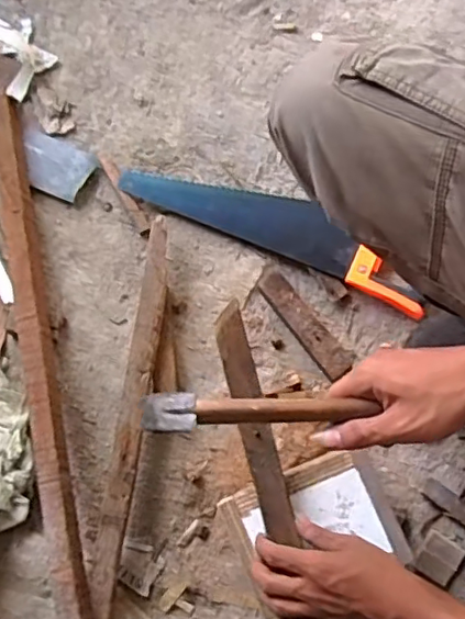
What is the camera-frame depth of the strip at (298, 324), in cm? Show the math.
Opposite edges: (263, 269), (345, 373)
Actual span parallel to the image plane ≈ 15.8 cm
Span in the image = √((345 − 263)² + (373 − 269)²) = 132 px
Focal length ≈ 640 px
Depth = focal length × actual span ÷ span in the image = 640 × 15.8 ÷ 132 = 76.6 cm
